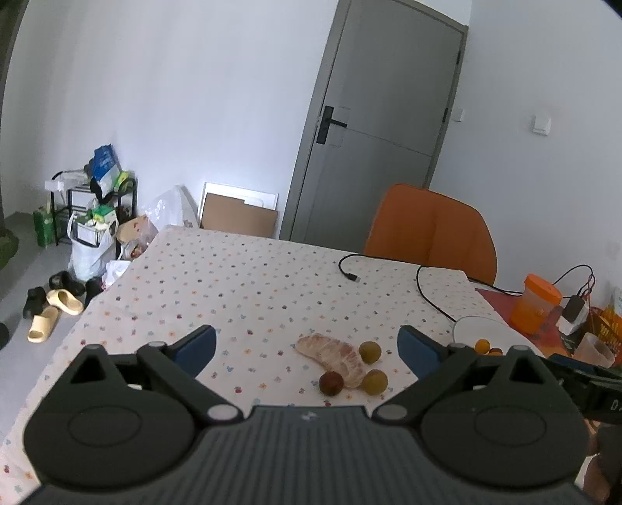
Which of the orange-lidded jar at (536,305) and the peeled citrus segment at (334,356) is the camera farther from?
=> the orange-lidded jar
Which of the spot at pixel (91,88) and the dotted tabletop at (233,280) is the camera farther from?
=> the spot at pixel (91,88)
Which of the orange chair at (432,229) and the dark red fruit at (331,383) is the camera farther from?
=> the orange chair
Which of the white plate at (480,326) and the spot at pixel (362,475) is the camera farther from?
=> the white plate at (480,326)
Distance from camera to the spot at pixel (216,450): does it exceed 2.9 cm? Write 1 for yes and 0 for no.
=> 1
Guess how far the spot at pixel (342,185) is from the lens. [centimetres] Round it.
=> approximately 173 cm
